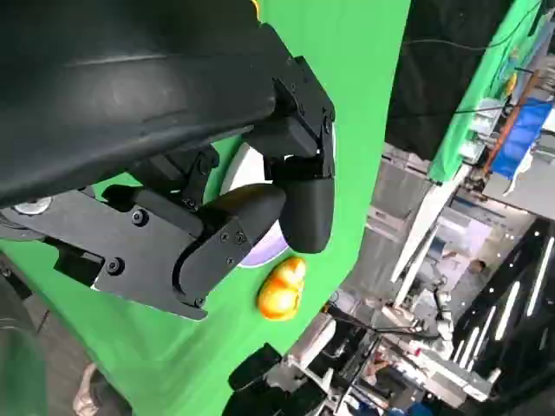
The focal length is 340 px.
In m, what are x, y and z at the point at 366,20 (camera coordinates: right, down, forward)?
(0.102, -0.230, 0.410)

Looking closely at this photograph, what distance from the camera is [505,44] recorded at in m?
0.883

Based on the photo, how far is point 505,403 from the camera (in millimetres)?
3344

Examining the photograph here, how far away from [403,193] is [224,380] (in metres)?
1.217

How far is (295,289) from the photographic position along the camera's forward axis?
514 mm

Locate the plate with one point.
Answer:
[259, 252]

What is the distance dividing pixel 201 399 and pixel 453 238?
12.213 ft

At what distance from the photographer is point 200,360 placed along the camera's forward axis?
44.1cm

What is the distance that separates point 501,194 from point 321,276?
116.2 cm

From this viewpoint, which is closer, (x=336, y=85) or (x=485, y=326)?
(x=336, y=85)

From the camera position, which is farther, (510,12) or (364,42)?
(510,12)

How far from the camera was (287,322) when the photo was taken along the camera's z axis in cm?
67.0

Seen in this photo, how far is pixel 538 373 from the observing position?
316.1 cm

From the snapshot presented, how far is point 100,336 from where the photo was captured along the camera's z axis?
276 mm

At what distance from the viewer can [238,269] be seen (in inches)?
16.44

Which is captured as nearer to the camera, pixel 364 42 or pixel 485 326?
pixel 364 42

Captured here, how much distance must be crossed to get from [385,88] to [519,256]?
13.815ft

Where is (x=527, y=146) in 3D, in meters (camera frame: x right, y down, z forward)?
(0.764, -0.195, 1.051)
